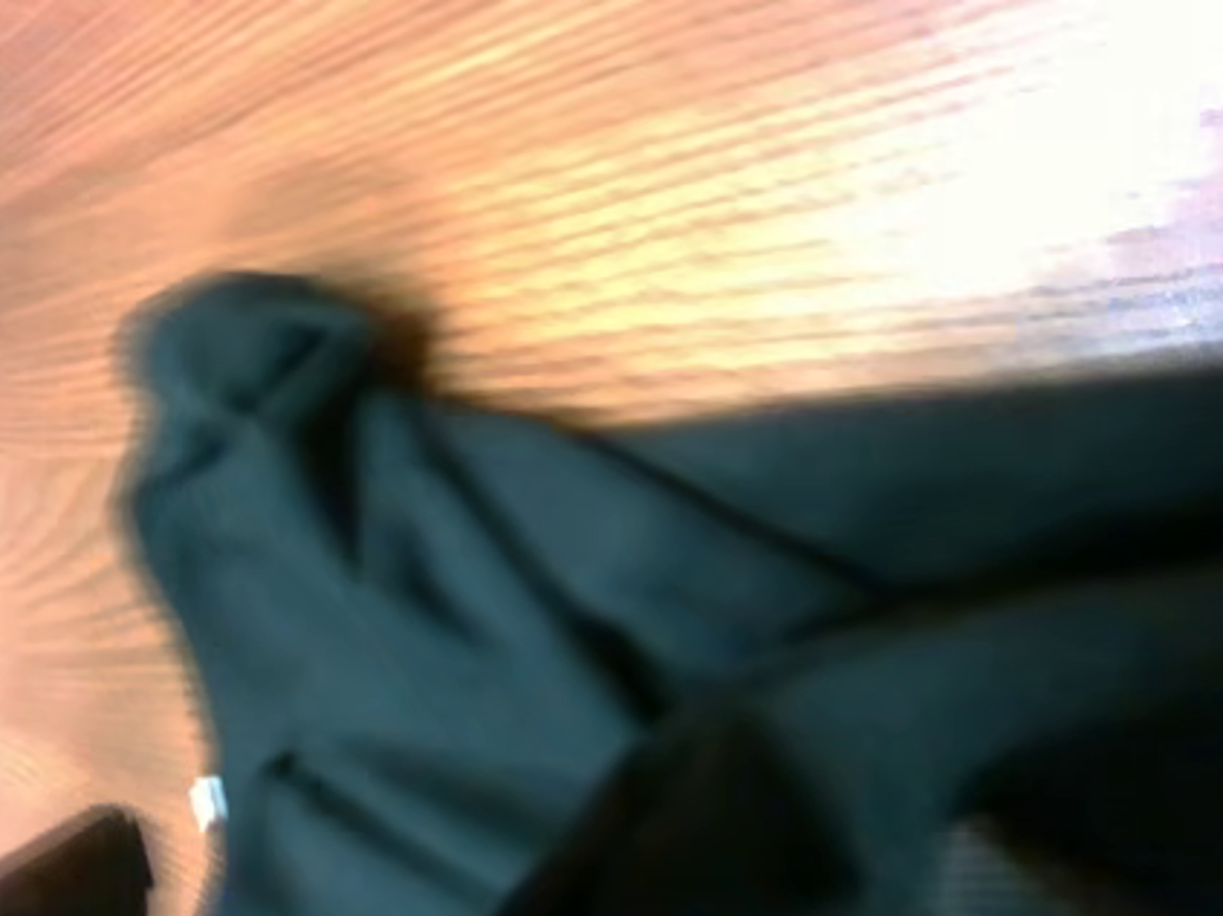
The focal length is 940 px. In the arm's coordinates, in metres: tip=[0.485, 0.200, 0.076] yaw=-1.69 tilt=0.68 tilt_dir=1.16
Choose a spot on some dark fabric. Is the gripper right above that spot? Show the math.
Dark fabric: pixel (631, 674)
Going straight down, the gripper lands at: (804, 663)
Offset right in the image: about -0.032 m
Offset up in the image: about -0.011 m
Image right, in the arm's axes = (cos(yaw), sin(yaw)) = (cos(-1.69), sin(-1.69)) = (-0.119, -0.993)
Image up, in the arm's axes = (-sin(yaw), cos(yaw)) = (0.993, -0.119)
Move = offset right * image right + offset up * image up = -0.032 * (-0.119, -0.993) + (-0.011) * (0.993, -0.119) = (-0.007, 0.033) m
Goal = tip + move = (0.485, 0.200) + (-0.007, 0.033) = (0.478, 0.233) m
Distance to move = sqrt((-0.007)^2 + 0.033^2) = 0.034 m
Lined up (within 0.02 m)? 0.034 >= 0.02, so no
